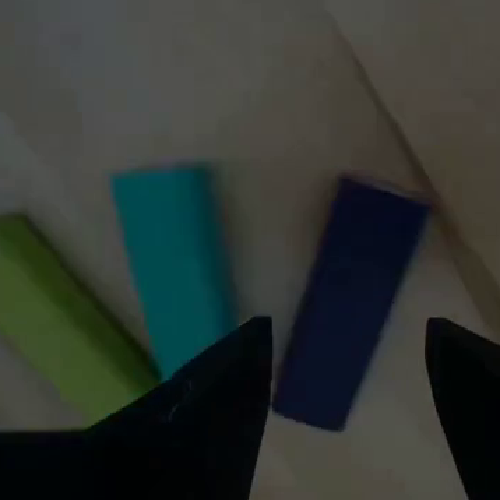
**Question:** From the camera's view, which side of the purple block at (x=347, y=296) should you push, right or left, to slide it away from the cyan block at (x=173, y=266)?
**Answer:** left

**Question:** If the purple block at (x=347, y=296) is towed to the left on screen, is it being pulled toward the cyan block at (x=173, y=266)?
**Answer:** yes

